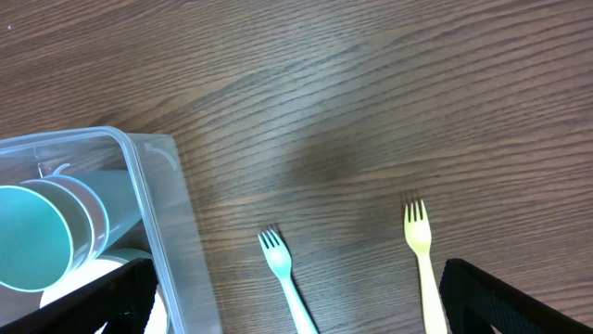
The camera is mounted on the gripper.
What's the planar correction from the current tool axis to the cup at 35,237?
18.5 cm to the left, 6.3 cm down
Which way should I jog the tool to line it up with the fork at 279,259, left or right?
left
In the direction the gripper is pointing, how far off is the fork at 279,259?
17.4 cm
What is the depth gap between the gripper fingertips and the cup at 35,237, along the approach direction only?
9.9 cm
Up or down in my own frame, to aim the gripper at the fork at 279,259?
down
